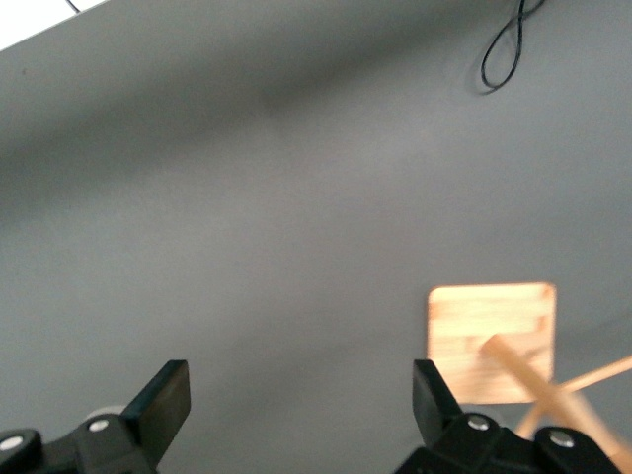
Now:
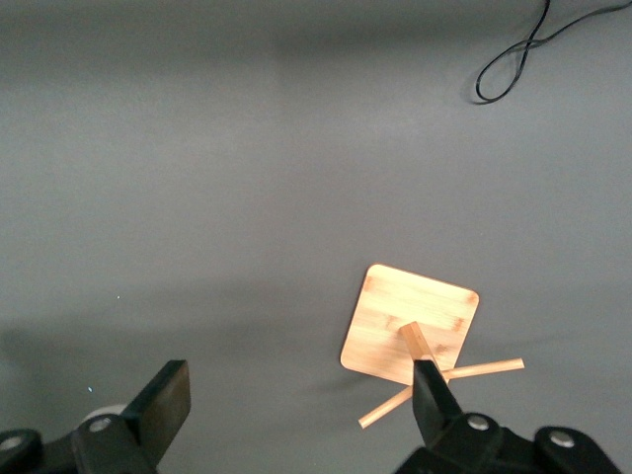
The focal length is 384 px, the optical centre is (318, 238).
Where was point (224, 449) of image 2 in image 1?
out of view
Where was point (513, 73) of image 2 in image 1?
[513, 51]
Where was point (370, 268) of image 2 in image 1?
[430, 294]
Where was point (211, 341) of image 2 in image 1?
[289, 420]
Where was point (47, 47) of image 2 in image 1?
[38, 177]
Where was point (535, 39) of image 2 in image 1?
[525, 11]
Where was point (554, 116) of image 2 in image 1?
[569, 79]
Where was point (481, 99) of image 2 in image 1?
[489, 87]
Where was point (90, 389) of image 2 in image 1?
out of view
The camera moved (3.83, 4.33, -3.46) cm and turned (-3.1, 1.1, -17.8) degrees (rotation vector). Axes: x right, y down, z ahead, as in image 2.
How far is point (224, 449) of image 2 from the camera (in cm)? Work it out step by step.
In image 1: out of view, so can't triangulate
Depth ~ 59.8 cm
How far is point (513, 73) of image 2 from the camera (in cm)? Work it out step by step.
In image 1: (513, 51)
Lens distortion: small
With the camera's turn undone = (513, 51) rotated by (3.1, -1.1, 17.8) degrees = (560, 96)
Parallax in x = 560 - 513 = 47 px
Pixels from centre = 560 - 318 = 242 px
Depth = (focal length * move right - pixels from centre * move ahead) / parallax = (384 * 3.83 - 242 * (-3.46)) / 47 = (1470.72 - (-837.32)) / 47 = 2308.04 / 47 = 49.1 cm
